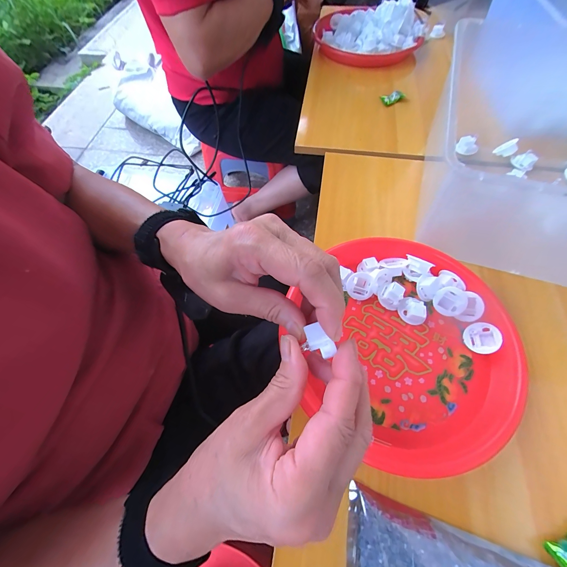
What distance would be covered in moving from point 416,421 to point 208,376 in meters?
0.223

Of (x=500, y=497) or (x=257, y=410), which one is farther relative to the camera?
(x=500, y=497)

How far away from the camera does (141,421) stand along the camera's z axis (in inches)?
10.78

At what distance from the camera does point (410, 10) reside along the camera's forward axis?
20.79 inches

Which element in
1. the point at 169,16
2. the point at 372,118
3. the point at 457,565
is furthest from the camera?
the point at 372,118

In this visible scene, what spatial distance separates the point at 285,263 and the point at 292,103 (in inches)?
25.60

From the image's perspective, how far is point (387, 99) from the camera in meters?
0.512

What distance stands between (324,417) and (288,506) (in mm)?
39

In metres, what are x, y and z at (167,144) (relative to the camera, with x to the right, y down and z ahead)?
(-0.494, -0.594, 1.164)

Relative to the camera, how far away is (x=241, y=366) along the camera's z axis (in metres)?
0.315

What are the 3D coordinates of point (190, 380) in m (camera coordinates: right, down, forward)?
(-0.107, 0.112, 0.313)

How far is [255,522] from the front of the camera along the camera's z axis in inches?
4.81

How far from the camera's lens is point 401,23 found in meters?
0.539

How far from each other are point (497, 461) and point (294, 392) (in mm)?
250

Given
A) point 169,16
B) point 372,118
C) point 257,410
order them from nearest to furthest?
point 257,410
point 169,16
point 372,118

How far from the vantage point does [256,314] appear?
0.181 meters

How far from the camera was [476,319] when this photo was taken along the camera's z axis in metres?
0.299

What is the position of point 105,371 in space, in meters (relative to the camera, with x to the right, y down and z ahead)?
(-0.159, 0.079, 0.243)

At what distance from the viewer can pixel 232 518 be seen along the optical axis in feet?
0.424

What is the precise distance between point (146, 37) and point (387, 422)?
2511mm

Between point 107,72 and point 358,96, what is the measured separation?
1483 millimetres

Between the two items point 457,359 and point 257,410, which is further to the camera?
point 457,359

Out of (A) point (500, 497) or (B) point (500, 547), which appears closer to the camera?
(B) point (500, 547)
